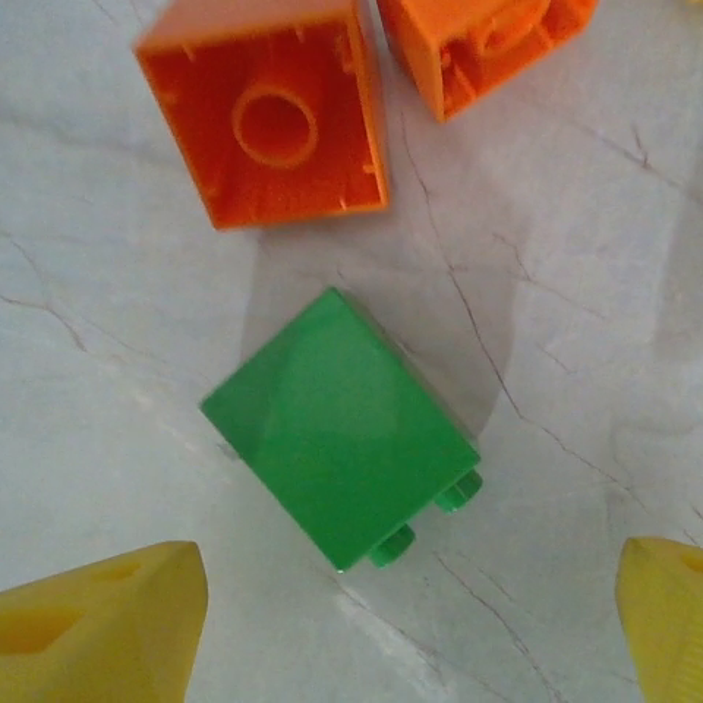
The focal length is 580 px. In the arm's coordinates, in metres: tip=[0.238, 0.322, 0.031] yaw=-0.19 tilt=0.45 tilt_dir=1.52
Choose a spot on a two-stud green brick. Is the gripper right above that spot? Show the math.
Two-stud green brick: at (343, 432)
Spot straight below the gripper: (412, 553)
Error right in the image ≈ -0.011 m
Error up in the image ≈ 0.022 m
Image right, in the arm's axes = (cos(yaw), sin(yaw)) = (cos(-0.19), sin(-0.19)) = (0.982, -0.189)
Image up, in the arm's axes = (-sin(yaw), cos(yaw)) = (0.189, 0.982)
Move = error right × image right + error up × image up = -0.011 × (0.982, -0.189) + 0.022 × (0.189, 0.982) = (-0.007, 0.024) m
Target = tip + move = (0.238, 0.322) + (-0.007, 0.024) = (0.231, 0.346) m
Distance to move = √((-0.007)² + 0.024²) = 0.025 m
Lined up (within 0.02 m)? 0.025 ≥ 0.02, so no
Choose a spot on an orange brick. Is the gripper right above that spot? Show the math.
Orange brick: at (265, 87)
Spot straight below the gripper: (412, 553)
Error right in the image ≈ -0.021 m
Error up in the image ≈ 0.075 m
Image right, in the arm's axes = (cos(yaw), sin(yaw)) = (cos(-0.19), sin(-0.19)) = (0.982, -0.189)
Image up, in the arm's axes = (-sin(yaw), cos(yaw)) = (0.189, 0.982)
Move = error right × image right + error up × image up = -0.021 × (0.982, -0.189) + 0.075 × (0.189, 0.982) = (-0.006, 0.078) m
Target = tip + move = (0.238, 0.322) + (-0.006, 0.078) = (0.232, 0.400) m
Distance to move = √((-0.006)² + 0.078²) = 0.078 m
Lined up (within 0.02 m)? 0.078 ≥ 0.02, so no
